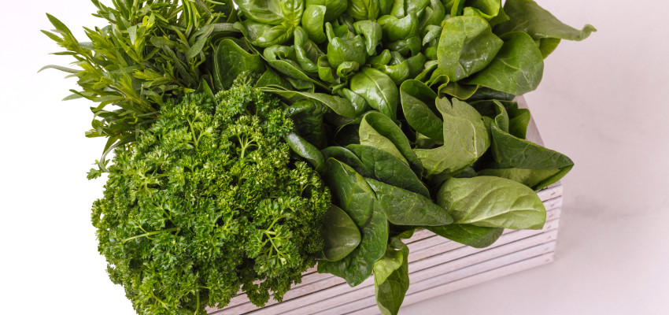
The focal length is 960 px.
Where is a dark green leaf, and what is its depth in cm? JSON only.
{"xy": [338, 234], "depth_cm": 75.4}
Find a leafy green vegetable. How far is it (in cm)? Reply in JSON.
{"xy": [492, 203], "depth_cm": 74.3}
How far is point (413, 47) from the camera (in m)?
0.778
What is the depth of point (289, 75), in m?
0.779
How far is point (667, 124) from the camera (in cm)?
98.4
